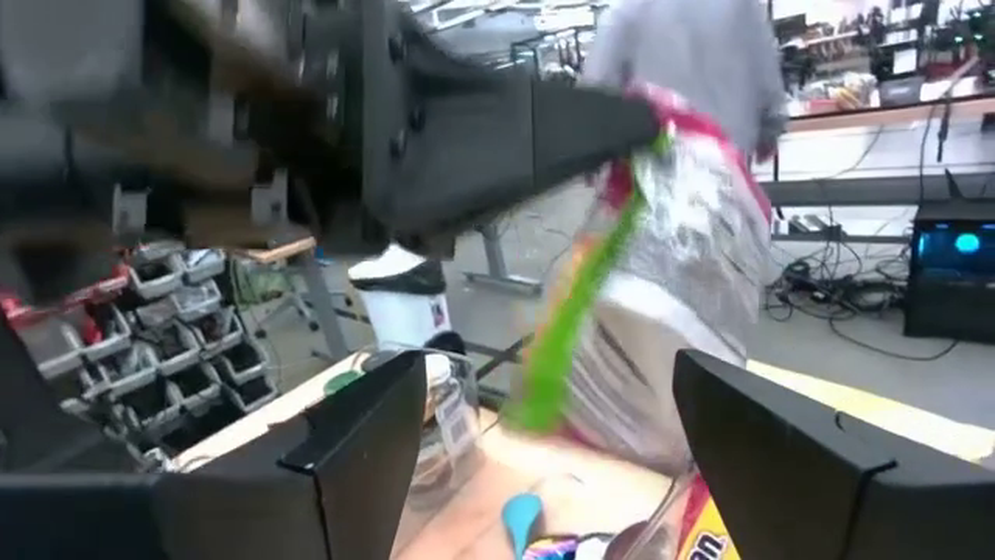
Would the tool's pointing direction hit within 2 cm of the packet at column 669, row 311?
no

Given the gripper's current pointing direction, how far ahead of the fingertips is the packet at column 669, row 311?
It's 0.016 m.

